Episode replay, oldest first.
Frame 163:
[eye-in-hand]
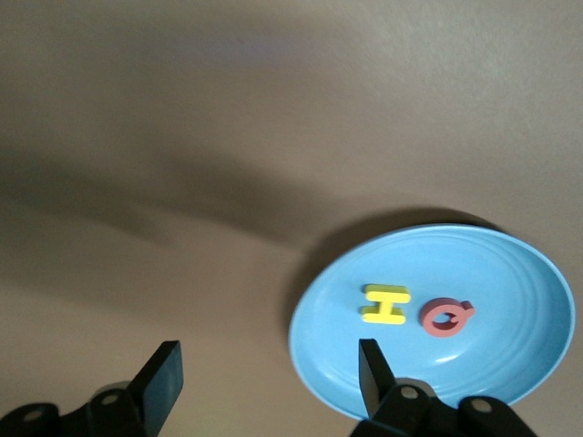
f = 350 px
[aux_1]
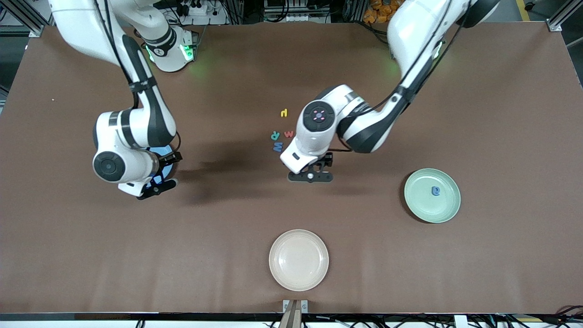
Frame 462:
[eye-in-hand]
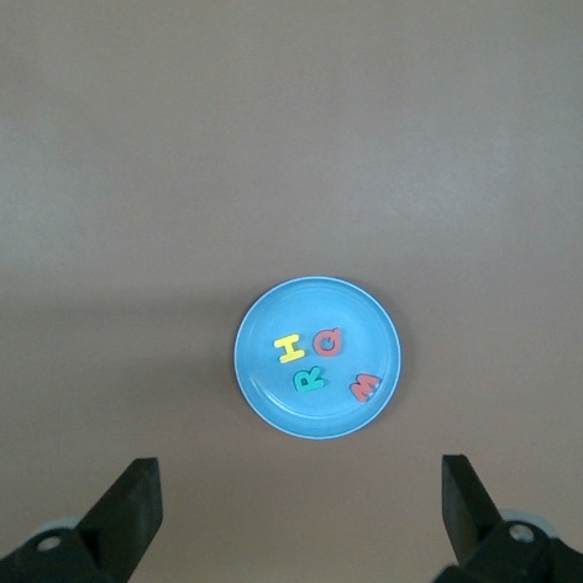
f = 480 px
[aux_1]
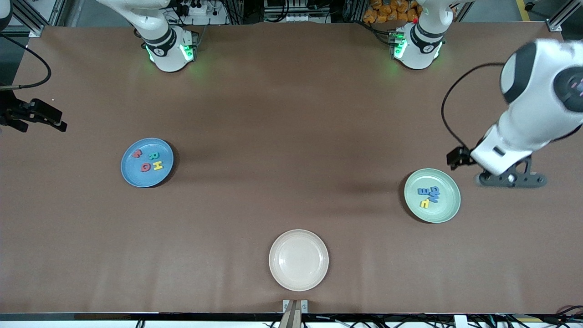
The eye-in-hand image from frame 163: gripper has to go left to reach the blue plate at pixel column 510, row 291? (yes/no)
no

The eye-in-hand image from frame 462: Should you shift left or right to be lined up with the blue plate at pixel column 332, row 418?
right

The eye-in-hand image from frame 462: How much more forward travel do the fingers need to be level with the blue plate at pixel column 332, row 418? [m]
0.411

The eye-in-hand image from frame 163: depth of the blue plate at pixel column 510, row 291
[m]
0.252

